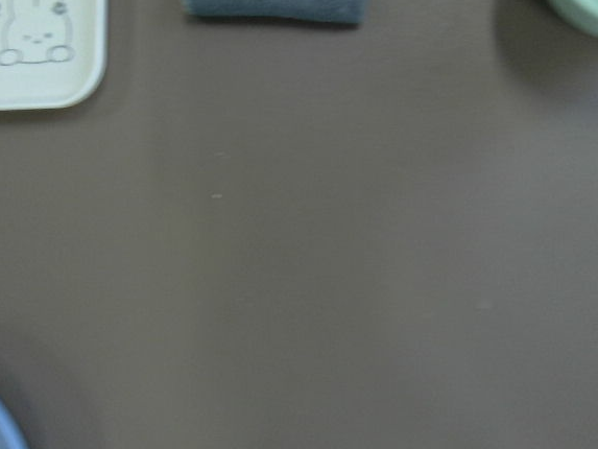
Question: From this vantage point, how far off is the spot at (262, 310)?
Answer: 32.1 centimetres

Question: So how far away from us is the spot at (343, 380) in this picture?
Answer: 31.3 centimetres

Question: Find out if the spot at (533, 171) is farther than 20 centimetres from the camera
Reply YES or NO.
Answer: YES

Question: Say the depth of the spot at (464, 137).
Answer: 30.6 centimetres

